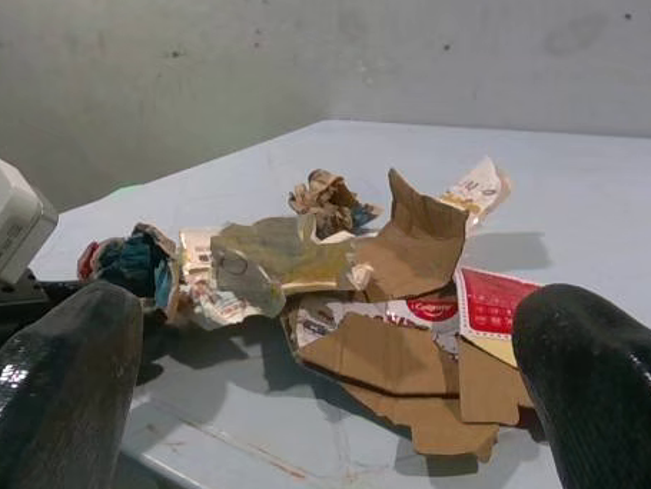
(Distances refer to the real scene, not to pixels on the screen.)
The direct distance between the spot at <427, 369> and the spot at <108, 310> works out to two hundred sixty millimetres.
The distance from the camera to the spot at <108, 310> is eighty-six millimetres.
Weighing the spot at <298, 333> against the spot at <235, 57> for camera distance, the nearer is the spot at <298, 333>.
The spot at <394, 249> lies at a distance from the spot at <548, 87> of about five hundred seventy-one millimetres.
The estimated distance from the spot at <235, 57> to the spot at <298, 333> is eight hundred seventy-one millimetres.
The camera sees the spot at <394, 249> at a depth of four hundred forty-three millimetres.
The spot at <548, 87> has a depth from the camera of eight hundred eighty-five millimetres.
